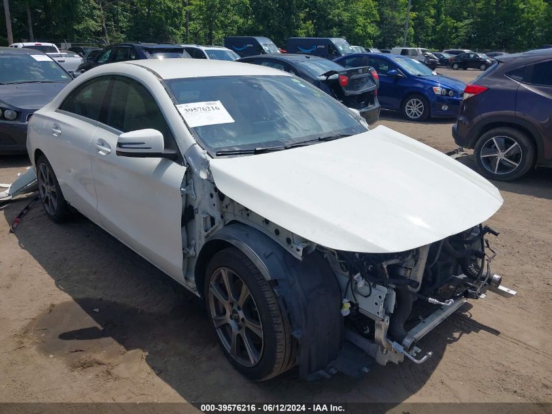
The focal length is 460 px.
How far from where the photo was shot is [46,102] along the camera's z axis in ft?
24.7

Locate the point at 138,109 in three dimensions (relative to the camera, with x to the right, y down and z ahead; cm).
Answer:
(-102, -72, 344)

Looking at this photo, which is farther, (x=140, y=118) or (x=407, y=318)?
(x=140, y=118)

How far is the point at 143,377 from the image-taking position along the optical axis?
9.45 feet

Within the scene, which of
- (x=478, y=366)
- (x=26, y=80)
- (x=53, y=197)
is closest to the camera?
(x=478, y=366)

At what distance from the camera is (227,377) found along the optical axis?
2.87 m

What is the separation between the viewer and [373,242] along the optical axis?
2241 millimetres

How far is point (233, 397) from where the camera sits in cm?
270

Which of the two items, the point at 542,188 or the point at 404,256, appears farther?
the point at 542,188

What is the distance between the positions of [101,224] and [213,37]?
99.9 feet

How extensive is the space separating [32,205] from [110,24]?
4148 centimetres

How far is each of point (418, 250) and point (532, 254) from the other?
104 inches

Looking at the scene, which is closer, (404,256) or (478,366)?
(404,256)

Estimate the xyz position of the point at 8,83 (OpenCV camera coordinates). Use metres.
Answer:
(-4.60, -2.13, 7.99)

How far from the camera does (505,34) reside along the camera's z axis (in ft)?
170

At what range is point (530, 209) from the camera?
5.67 metres

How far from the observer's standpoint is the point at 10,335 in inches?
129

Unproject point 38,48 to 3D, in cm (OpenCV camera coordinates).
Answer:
(-1018, -680, 1985)

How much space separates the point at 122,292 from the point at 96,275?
1.39 feet

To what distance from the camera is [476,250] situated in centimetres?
299

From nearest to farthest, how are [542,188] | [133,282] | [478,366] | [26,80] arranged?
[478,366], [133,282], [542,188], [26,80]

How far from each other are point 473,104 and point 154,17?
3223 cm

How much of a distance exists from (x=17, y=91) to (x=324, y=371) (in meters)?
7.44
